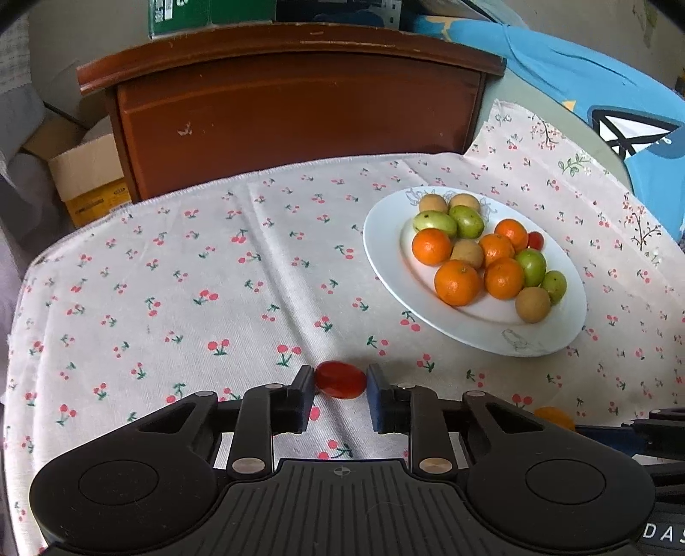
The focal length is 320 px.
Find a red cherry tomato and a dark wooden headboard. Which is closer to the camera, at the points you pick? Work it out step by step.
Red cherry tomato: pixel (341, 380), depth ≈ 16.2 cm
Dark wooden headboard: pixel (296, 116), depth ≈ 29.4 cm
Depths: 16.2 < 29.4
Closer to the camera: red cherry tomato
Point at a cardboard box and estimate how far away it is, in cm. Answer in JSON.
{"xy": [86, 180], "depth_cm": 31.5}
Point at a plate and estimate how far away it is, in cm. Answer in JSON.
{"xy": [385, 261], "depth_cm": 22.8}
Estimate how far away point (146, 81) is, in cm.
19.6
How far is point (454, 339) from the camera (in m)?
0.201
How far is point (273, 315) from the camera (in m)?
0.204
